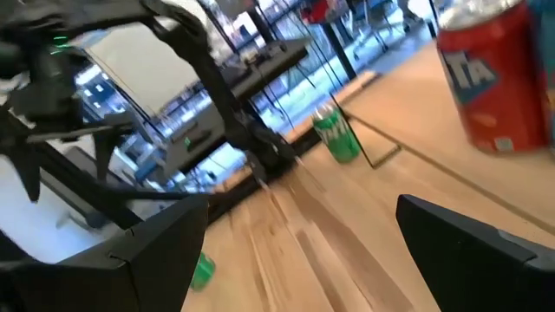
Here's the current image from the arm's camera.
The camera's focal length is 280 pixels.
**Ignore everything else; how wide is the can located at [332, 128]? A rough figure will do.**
Around 60 mm

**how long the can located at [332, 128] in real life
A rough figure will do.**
Around 132 mm

